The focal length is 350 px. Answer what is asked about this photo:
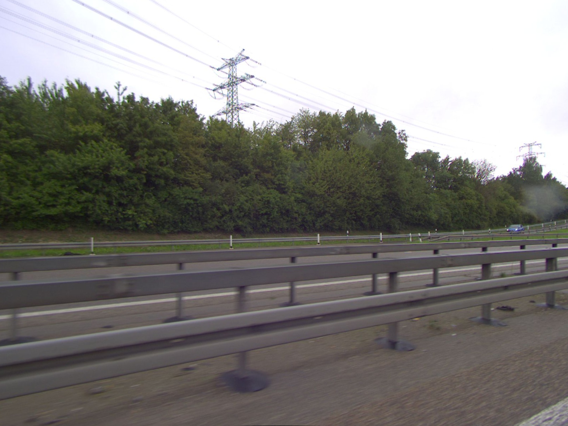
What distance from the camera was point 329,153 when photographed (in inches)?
1694

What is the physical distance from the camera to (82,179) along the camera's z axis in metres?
25.7

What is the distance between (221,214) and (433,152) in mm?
51180

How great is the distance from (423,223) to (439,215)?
4.15 meters

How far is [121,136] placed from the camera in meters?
29.7

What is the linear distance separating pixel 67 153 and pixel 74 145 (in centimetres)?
512

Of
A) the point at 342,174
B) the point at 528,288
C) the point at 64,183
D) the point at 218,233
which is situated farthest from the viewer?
the point at 342,174

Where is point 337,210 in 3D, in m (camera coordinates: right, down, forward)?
(6.59, -0.30, 43.52)

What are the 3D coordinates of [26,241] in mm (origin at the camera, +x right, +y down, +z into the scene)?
(-15145, 1622, 20337)

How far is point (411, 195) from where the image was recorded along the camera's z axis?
53.1 metres

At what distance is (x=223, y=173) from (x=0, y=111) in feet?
58.0

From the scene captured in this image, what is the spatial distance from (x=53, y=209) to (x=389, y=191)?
4280cm

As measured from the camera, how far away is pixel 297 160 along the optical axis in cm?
4131

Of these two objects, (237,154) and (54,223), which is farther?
(237,154)

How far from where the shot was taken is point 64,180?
25.6 m

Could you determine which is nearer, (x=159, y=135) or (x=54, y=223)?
(x=54, y=223)

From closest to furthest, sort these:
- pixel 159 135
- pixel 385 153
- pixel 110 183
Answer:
pixel 110 183 < pixel 159 135 < pixel 385 153

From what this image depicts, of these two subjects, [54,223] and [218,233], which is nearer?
[54,223]

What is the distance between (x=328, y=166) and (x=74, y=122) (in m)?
26.7

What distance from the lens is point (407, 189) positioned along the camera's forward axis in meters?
53.0

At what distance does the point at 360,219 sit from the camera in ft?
159

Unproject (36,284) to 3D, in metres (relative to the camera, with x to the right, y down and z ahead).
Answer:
(-6.16, 1.70, 8.61)

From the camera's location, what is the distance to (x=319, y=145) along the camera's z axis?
5194 centimetres
